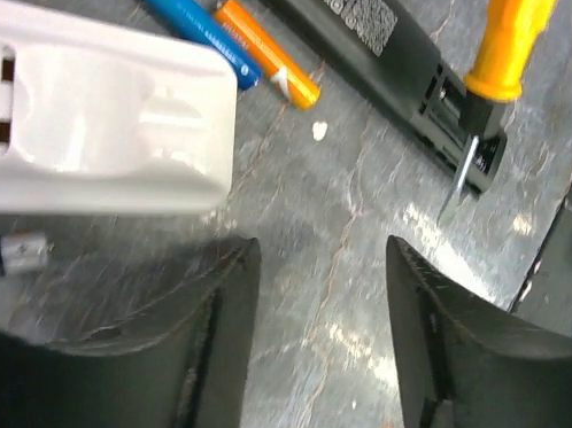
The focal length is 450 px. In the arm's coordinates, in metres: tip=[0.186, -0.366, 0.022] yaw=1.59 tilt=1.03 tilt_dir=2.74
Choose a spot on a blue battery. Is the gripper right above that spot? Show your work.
Blue battery: pixel (194, 25)
Spot straight below the gripper: (295, 247)
Gap right in the image ≈ -0.041 m
Gap up in the image ≈ 0.069 m
Image right, in the arm's axes = (cos(yaw), sin(yaw)) = (cos(1.59), sin(1.59)) = (-0.019, 1.000)
Image up, in the arm's axes = (-sin(yaw), cos(yaw)) = (-1.000, -0.019)
Move = gap right * image right + gap up * image up = -0.041 * (-0.019, 1.000) + 0.069 * (-1.000, -0.019) = (-0.068, -0.042) m
Target = tip + move = (0.186, -0.366) + (-0.068, -0.042) = (0.118, -0.408) m
Distance to move = sqrt((-0.068)^2 + (-0.042)^2) = 0.080 m
Lined up (within 0.02 m)? 0.080 >= 0.02, so no
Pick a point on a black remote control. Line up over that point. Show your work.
Black remote control: pixel (366, 43)
Spot straight below the gripper: (295, 247)
Gap right in the image ≈ 0.020 m
Gap up in the image ≈ 0.074 m
Image right, in the arm's axes = (cos(yaw), sin(yaw)) = (cos(1.59), sin(1.59)) = (-0.019, 1.000)
Image up, in the arm's axes = (-sin(yaw), cos(yaw)) = (-1.000, -0.019)
Move = gap right * image right + gap up * image up = 0.020 * (-0.019, 1.000) + 0.074 * (-1.000, -0.019) = (-0.074, 0.019) m
Target = tip + move = (0.186, -0.366) + (-0.074, 0.019) = (0.112, -0.347) m
Distance to move = sqrt((-0.074)^2 + 0.019^2) = 0.076 m
Lined up to begin with (within 0.02 m)? 0.076 >= 0.02, so no
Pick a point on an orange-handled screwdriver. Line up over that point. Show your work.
Orange-handled screwdriver: pixel (522, 8)
Spot straight below the gripper: (295, 247)
Gap right in the image ≈ 0.034 m
Gap up in the image ≈ 0.071 m
Image right, in the arm's axes = (cos(yaw), sin(yaw)) = (cos(1.59), sin(1.59)) = (-0.019, 1.000)
Image up, in the arm's axes = (-sin(yaw), cos(yaw)) = (-1.000, -0.019)
Move = gap right * image right + gap up * image up = 0.034 * (-0.019, 1.000) + 0.071 * (-1.000, -0.019) = (-0.072, 0.033) m
Target = tip + move = (0.186, -0.366) + (-0.072, 0.033) = (0.114, -0.333) m
Distance to move = sqrt((-0.072)^2 + 0.033^2) = 0.079 m
Lined up to begin with (within 0.02 m)? 0.079 >= 0.02, so no
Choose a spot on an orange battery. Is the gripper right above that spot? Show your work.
Orange battery: pixel (269, 69)
Spot straight below the gripper: (295, 247)
Gap right in the image ≈ -0.015 m
Gap up in the image ≈ 0.060 m
Image right, in the arm's axes = (cos(yaw), sin(yaw)) = (cos(1.59), sin(1.59)) = (-0.019, 1.000)
Image up, in the arm's axes = (-sin(yaw), cos(yaw)) = (-1.000, -0.019)
Move = gap right * image right + gap up * image up = -0.015 * (-0.019, 1.000) + 0.060 * (-1.000, -0.019) = (-0.060, -0.016) m
Target = tip + move = (0.186, -0.366) + (-0.060, -0.016) = (0.126, -0.382) m
Distance to move = sqrt((-0.060)^2 + (-0.016)^2) = 0.062 m
Lined up (within 0.02 m)? 0.062 >= 0.02, so no
